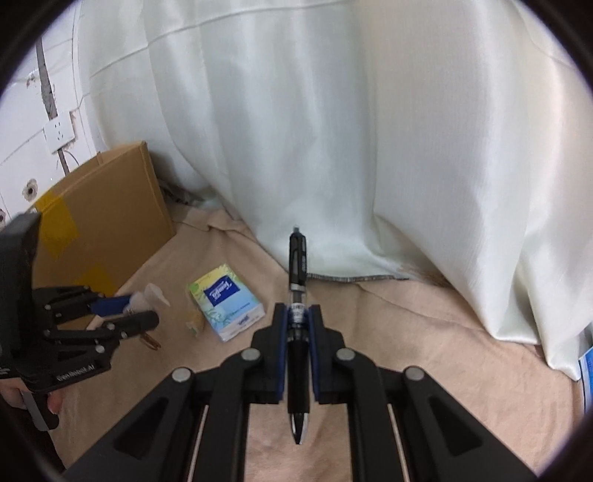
Q: Find the distance between point (277, 136) and the camera.
A: 4.7 in
B: 8.6 in
A: B: 8.6 in
Q: Determine whether point (338, 81) is positioned farther from the camera than point (131, 216).
A: No
B: Yes
A: A: No
Q: What's the camera depth reading for point (389, 360)?
A: 25.7 in
B: 6.8 in
C: 10.6 in
D: 16.5 in
A: B: 6.8 in
Q: Along the viewing direction, how far away is point (178, 325)?
A: 8.4 in
B: 24.5 in
C: 4.9 in
D: 14.3 in
A: A: 8.4 in
Q: Camera-to-point (330, 156) range?
A: 8.6 in
B: 2.2 in
C: 1.1 in
D: 4.4 in
A: A: 8.6 in
